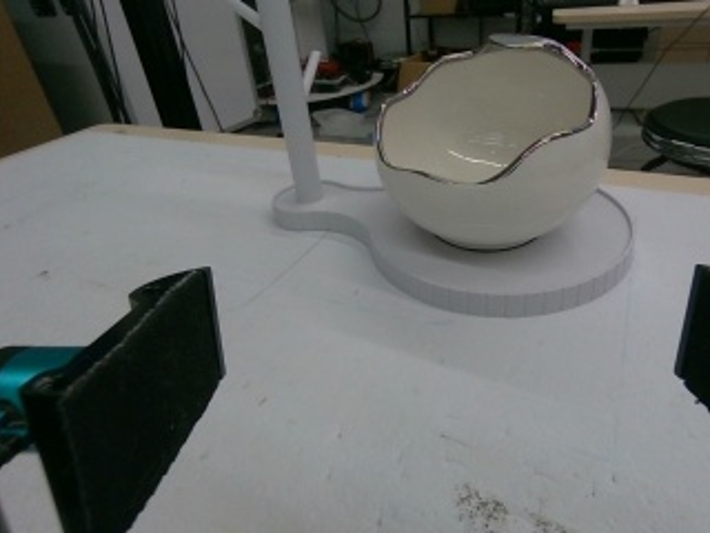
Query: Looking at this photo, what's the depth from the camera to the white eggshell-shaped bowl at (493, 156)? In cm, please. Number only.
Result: 30.7
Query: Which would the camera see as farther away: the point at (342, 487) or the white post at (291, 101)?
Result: white post at (291, 101)
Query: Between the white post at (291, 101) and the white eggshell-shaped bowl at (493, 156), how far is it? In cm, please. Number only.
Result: 13.9
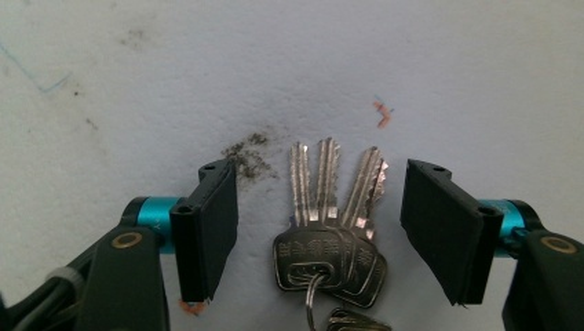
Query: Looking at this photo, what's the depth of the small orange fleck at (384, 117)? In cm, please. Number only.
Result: 11.8
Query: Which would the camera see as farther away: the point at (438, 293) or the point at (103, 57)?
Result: point at (103, 57)
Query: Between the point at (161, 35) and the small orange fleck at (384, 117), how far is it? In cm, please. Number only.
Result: 10.0
